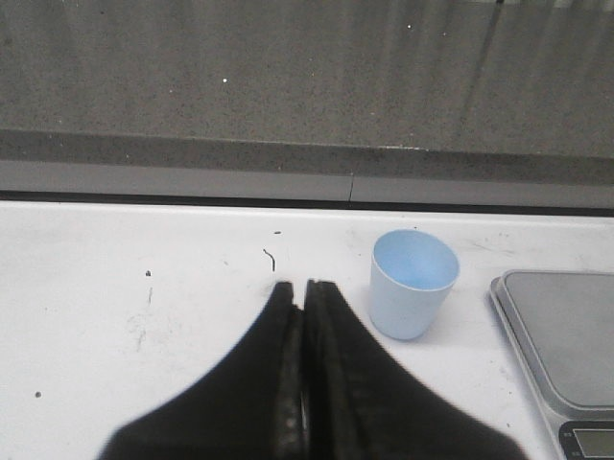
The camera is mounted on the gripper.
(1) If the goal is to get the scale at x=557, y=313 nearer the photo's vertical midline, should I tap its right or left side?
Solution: Right.
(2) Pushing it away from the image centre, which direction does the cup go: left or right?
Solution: Right.
